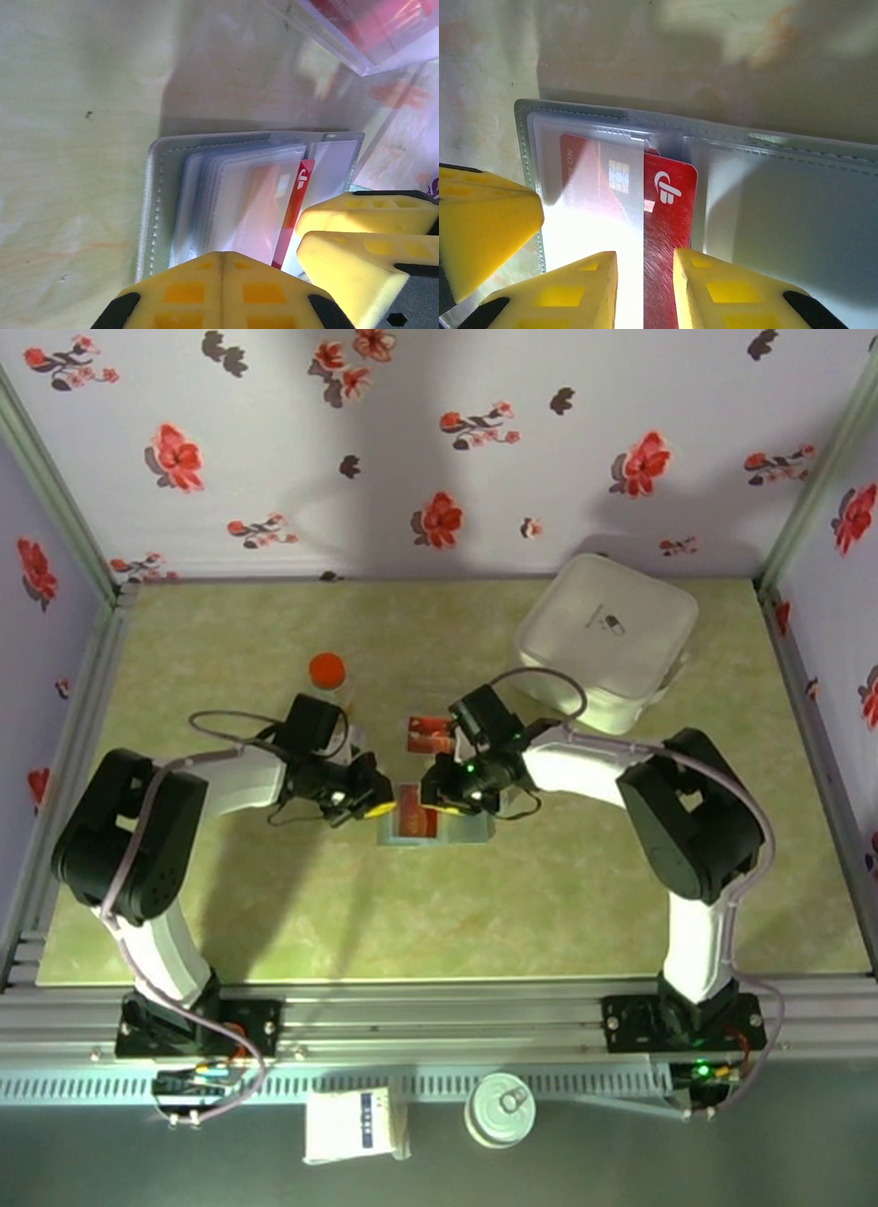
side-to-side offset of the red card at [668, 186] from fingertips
right by 7 millimetres

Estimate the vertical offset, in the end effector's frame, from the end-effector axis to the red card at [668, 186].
up by 24 millimetres

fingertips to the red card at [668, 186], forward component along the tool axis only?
approximately 8 millimetres

